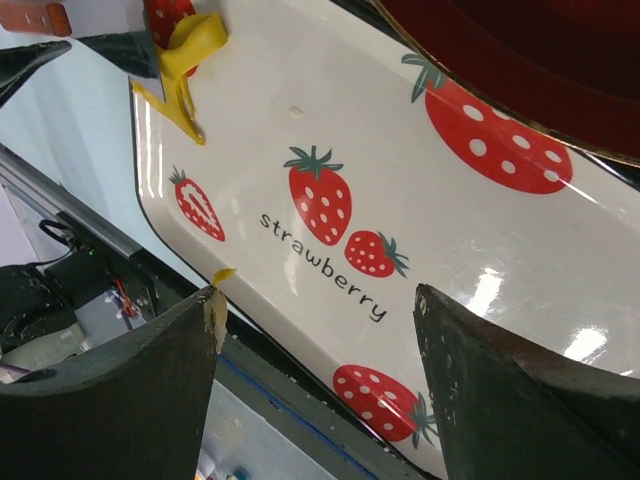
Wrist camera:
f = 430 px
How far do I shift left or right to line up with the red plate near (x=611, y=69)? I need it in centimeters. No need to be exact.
10 right
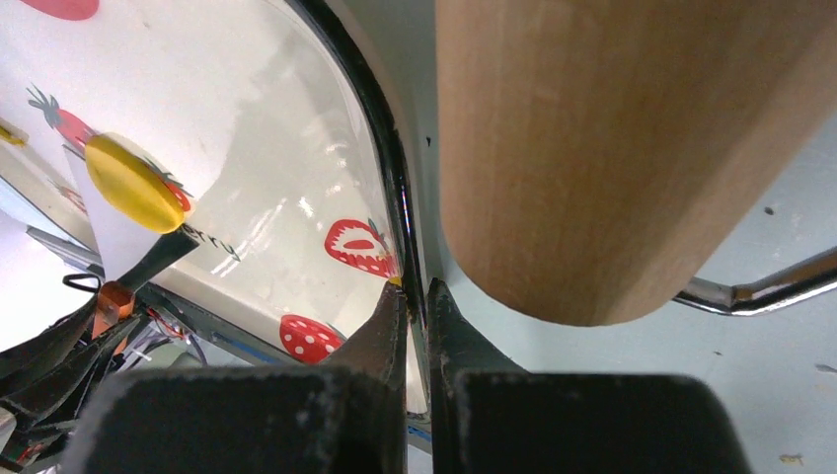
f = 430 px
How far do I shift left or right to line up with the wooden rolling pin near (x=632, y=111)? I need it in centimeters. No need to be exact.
2 right
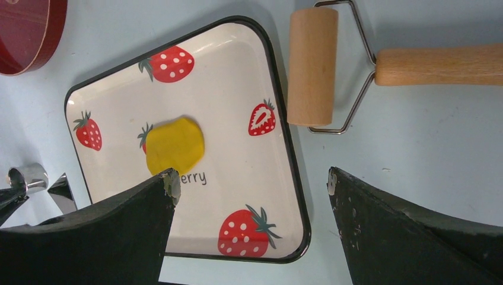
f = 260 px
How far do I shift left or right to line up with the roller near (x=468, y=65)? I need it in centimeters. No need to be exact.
15 right
